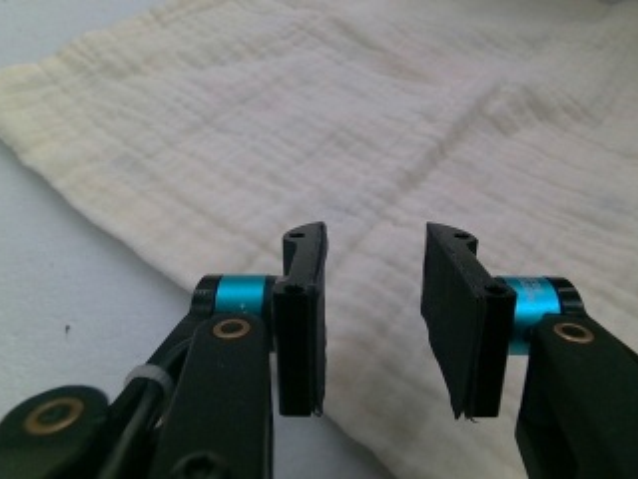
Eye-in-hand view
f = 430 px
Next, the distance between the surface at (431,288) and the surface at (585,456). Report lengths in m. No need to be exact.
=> 0.05
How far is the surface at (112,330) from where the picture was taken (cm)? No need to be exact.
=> 12
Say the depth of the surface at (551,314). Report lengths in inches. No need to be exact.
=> 3
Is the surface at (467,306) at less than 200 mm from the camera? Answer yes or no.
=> Yes
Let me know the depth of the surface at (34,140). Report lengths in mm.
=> 162
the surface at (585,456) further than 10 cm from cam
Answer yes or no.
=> No
